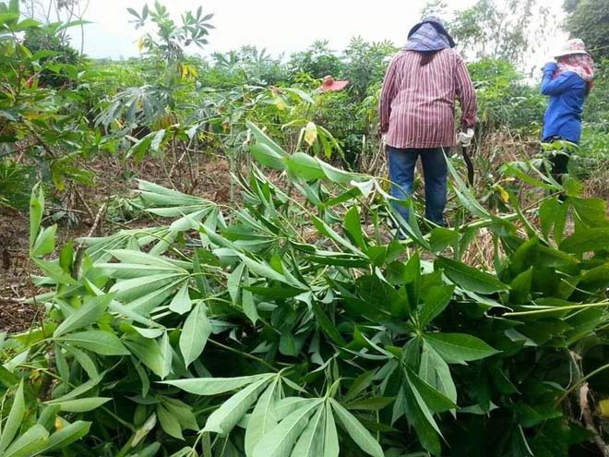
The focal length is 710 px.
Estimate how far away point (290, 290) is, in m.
2.47
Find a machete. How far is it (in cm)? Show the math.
Position in the image: (468, 165)
Opposite edges: (465, 146), (471, 186)
Apparent size = sqrt((471 - 465)^2 + (186 - 146)^2) = 40 px
Real size ≈ 26.9 cm
Distance = focal length * real size / apparent size = 710 * 26.9 / 40 = 477.5 cm
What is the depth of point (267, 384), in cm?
244.4
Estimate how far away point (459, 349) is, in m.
2.38
